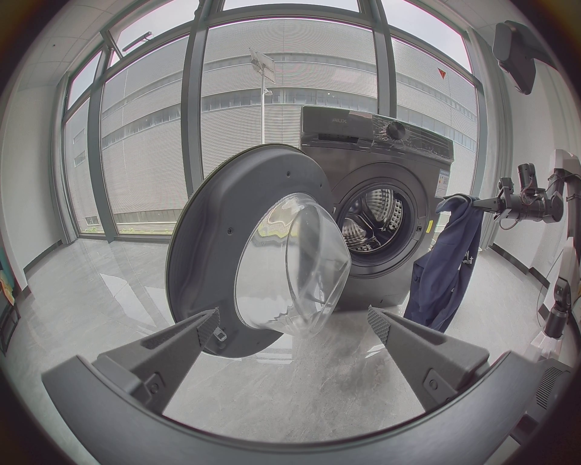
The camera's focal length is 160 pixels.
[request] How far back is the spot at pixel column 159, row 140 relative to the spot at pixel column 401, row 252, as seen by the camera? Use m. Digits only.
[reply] 0.400
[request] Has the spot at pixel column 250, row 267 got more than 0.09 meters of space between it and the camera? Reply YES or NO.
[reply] YES
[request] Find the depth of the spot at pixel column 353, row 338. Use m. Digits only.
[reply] 0.581
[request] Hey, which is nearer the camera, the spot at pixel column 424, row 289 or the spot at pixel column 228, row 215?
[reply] spot at pixel column 228, row 215
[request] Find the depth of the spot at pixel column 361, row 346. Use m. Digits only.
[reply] 0.543
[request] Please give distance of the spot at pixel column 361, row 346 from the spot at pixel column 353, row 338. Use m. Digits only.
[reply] 0.048
